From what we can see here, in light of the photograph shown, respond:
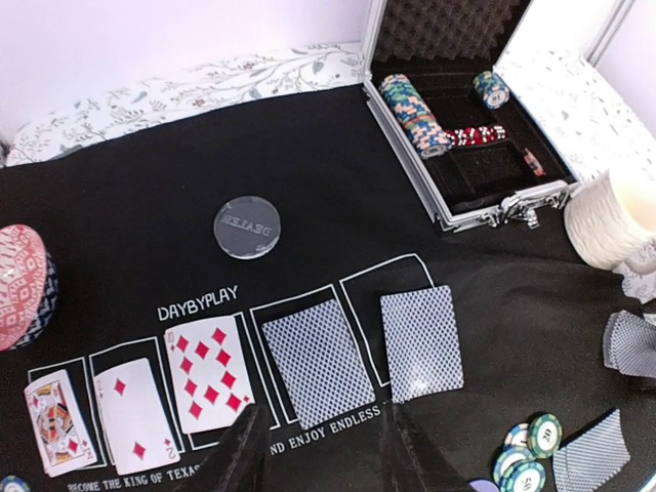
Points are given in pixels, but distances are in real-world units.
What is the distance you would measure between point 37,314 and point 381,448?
0.944 feet

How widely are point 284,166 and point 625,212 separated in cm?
34.6

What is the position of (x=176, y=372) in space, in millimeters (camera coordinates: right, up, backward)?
(-113, -100, -238)

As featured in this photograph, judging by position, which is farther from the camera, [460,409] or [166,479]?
[460,409]

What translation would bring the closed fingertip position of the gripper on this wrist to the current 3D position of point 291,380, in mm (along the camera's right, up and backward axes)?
(-25, -49, -146)

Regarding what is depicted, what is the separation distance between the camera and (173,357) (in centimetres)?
24.4

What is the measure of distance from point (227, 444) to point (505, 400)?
0.875ft

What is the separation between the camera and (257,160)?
34.2 centimetres

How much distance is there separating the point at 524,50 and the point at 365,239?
21.37 inches

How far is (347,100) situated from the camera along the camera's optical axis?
0.393 meters

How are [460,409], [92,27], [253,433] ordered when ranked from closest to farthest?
[253,433] < [460,409] < [92,27]

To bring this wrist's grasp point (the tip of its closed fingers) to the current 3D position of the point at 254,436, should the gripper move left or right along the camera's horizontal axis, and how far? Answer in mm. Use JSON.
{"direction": "left", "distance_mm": 18}

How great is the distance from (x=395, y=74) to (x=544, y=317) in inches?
12.17

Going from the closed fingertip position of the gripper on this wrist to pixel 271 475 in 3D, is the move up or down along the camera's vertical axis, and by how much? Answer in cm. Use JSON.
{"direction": "down", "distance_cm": 12.0}

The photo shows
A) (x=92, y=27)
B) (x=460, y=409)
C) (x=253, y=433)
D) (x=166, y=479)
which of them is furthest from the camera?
(x=92, y=27)

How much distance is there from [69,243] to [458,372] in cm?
37.7

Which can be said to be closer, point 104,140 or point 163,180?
point 163,180

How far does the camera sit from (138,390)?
0.746ft

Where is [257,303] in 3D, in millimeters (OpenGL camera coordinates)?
(-54, -50, -275)

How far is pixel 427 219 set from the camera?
324mm

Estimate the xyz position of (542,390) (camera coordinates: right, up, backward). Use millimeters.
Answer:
(195, -133, -252)

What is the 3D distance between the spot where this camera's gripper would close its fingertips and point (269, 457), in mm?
172

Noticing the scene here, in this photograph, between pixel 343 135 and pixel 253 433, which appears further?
pixel 343 135

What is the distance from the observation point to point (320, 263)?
0.295 m

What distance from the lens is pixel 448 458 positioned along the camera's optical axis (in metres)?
0.226

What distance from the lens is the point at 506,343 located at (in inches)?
10.68

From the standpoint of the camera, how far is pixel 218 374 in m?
0.238
